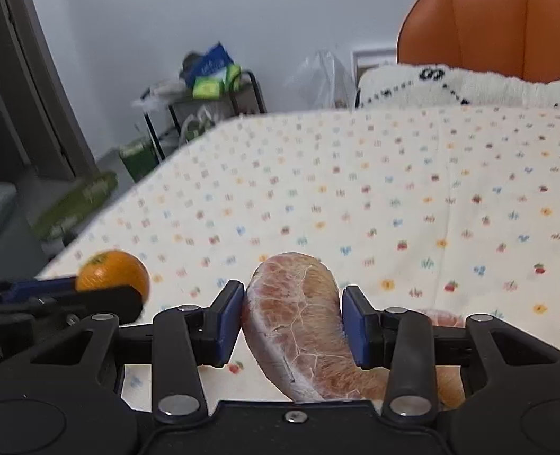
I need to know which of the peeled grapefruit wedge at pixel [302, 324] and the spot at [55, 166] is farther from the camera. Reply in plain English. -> That's the spot at [55, 166].
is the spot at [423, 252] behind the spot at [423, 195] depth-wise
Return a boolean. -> false
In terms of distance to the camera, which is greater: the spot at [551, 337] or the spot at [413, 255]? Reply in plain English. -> Probably the spot at [413, 255].
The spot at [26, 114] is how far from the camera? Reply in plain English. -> Estimated at 2.477 m.
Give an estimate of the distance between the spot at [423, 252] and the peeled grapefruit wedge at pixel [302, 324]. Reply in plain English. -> They're about 0.140 m apart.
